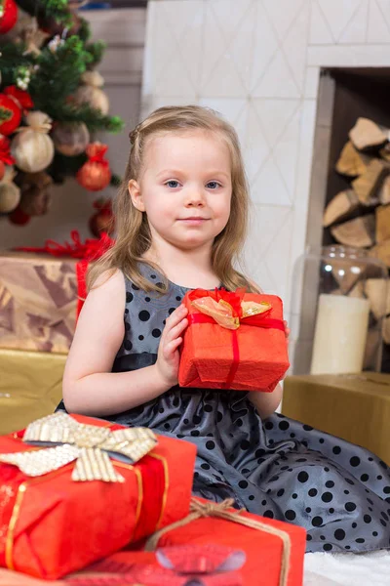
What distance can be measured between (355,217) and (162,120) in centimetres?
111

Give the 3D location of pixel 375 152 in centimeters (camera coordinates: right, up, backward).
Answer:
(53, 41, -234)

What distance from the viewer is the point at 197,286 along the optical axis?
1.40m

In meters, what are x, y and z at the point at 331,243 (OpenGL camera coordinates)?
(0.40, 0.15, -2.38)

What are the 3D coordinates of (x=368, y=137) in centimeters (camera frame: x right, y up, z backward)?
(49, 44, -227)

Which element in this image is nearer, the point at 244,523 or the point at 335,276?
the point at 244,523

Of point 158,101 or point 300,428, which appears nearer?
point 300,428

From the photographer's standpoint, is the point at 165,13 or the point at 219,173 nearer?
the point at 219,173

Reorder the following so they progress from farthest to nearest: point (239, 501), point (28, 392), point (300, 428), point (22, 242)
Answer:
1. point (22, 242)
2. point (28, 392)
3. point (300, 428)
4. point (239, 501)

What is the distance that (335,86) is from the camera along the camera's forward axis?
2281 mm

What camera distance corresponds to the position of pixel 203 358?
1.13 m

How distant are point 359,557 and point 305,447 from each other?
0.83 ft

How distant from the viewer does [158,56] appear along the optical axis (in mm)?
2471

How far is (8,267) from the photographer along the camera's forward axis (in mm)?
1945

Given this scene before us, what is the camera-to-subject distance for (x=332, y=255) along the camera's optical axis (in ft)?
7.50

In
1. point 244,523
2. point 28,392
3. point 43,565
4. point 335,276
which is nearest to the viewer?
point 43,565

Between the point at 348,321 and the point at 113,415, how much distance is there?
3.22 ft

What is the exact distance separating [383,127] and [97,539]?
72.5 inches

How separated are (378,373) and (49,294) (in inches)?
33.3

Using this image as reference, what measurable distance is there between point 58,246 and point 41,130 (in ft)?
1.05

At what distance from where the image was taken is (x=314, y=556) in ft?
3.90

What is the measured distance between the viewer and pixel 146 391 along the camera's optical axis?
1255mm

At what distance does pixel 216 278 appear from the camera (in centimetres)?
144
